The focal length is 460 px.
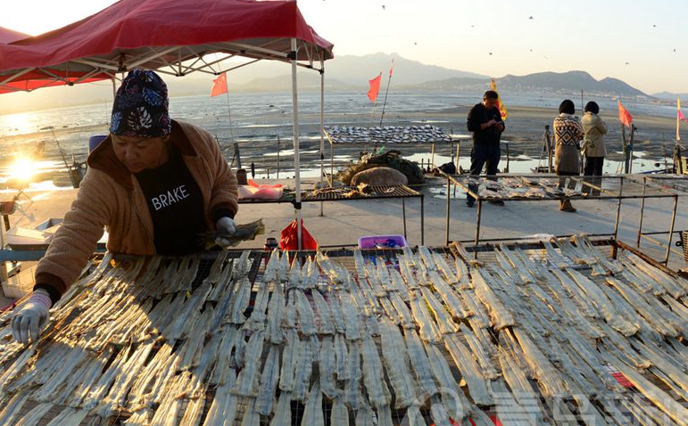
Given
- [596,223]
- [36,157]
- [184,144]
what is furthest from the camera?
[36,157]

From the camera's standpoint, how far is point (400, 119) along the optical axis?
3893cm

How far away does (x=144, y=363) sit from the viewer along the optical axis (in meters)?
1.80

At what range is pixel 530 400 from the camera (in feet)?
5.34

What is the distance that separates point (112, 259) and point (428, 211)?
5.83 meters

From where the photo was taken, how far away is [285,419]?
1521 mm

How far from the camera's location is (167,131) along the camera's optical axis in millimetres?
2244

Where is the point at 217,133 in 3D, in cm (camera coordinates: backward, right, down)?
(-2919, -822, -517)

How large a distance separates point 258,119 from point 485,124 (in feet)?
110

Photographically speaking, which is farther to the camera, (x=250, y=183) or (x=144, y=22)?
(x=250, y=183)

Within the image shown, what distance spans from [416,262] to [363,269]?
0.32 metres

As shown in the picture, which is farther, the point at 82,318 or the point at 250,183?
the point at 250,183

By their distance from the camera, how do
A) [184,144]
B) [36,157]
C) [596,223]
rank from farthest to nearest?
[36,157] → [596,223] → [184,144]

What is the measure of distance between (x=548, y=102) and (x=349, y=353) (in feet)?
267

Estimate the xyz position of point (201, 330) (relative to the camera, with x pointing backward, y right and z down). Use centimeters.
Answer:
(-199, -63, 51)

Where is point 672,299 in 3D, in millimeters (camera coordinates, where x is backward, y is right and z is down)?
(-2324, 1608, 425)

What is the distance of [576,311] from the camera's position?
223cm

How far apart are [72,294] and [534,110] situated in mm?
56868

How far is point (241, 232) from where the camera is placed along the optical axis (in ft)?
8.29

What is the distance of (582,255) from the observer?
111 inches

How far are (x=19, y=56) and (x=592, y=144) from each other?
8.24 m

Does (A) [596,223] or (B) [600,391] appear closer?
(B) [600,391]

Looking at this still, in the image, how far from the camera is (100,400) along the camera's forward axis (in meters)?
1.59
